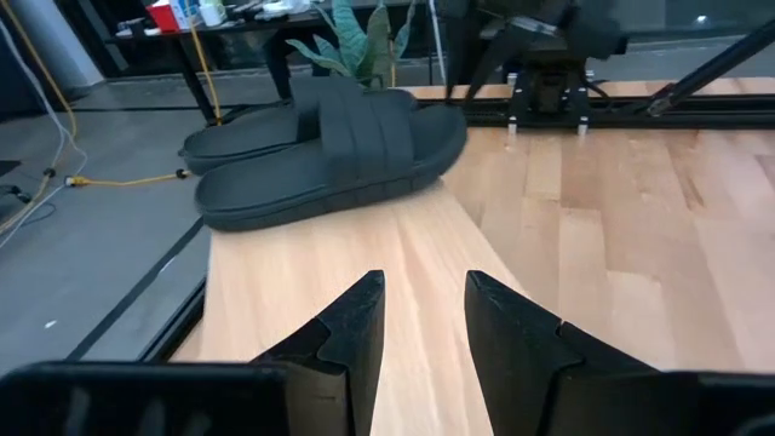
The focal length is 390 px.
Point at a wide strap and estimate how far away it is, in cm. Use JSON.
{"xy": [365, 122], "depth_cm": 32.4}
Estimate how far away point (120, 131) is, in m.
3.277
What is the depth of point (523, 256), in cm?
45.1
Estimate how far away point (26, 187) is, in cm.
274.2
